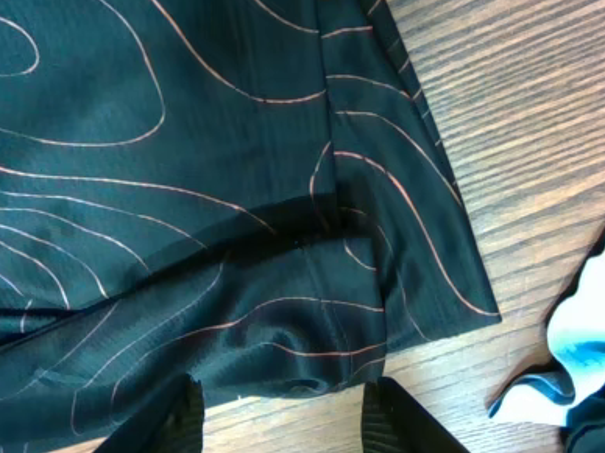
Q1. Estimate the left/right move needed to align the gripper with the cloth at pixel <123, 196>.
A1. 4.7 centimetres to the left.

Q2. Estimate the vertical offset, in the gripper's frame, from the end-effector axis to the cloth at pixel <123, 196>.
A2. 1.4 centimetres up.

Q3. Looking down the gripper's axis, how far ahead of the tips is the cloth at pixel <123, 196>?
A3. Approx. 6.9 centimetres.

